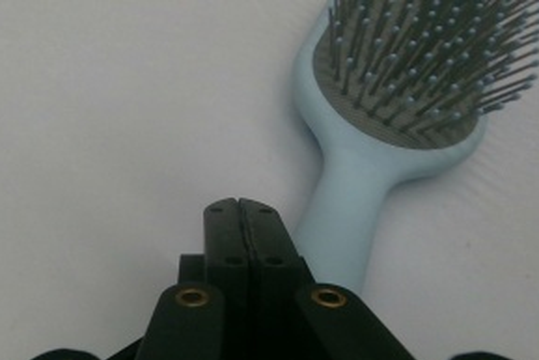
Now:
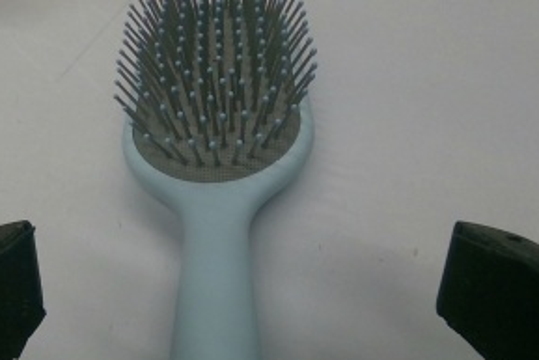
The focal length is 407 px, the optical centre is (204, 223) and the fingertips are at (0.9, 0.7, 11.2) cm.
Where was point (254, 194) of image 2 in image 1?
[406, 167]
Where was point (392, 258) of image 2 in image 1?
out of view
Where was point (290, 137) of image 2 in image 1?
[463, 132]
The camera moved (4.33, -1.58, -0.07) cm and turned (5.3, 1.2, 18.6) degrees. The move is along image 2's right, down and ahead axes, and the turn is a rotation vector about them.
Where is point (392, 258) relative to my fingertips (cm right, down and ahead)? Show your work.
In image 1: out of view, so can't triangulate
Depth by eye ≈ 13.4 cm
Right of the camera = (x − centre x) × depth / focal length = (392 − 204) × 13.4 / 407 = 6.2 cm
Down from the camera = (y − centre y) × depth / focal length = (258 − 223) × 13.4 / 407 = 1.2 cm
From the fingertips = (right, down, depth) − fingertips = (6.2, 1.2, 13.4) − (0.9, 0.7, 11.2) = (5.3, 0.5, 2.2) cm
Between the fingers? no
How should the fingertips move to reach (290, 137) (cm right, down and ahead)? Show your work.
In image 1: (463, 132)
Lens distortion: small
Corrected for the turn = (463, 132) rotated by (-5.3, -1.2, -18.6) degrees = (410, 98)
Disparity in x = 410 − 290 = 120 px
Pixels from centre = 410 − 204 = 206 px
Depth = (focal length × move right − pixels from centre × move ahead) / disparity = (407 × 4.33 − 206 × (-0.07)) / 120 = (1762.31 − (-14.42)) / 120 = 1776.73 / 120 = 14.8 cm
Right of the camera = (x − centre x) × depth / focal length = (290 − 204) × 14.8 / 407 = 3.1 cm
Down from the camera = (y − centre y) × depth / focal length = (137 − 223) × 14.8 / 407 = -3.1 cm
From the fingertips = (right, down, depth) − fingertips = (3.1, -3.1, 14.8) − (0.9, 0.7, 11.2) = (2.2, -3.8, 3.6) cm
Between the fingers? no
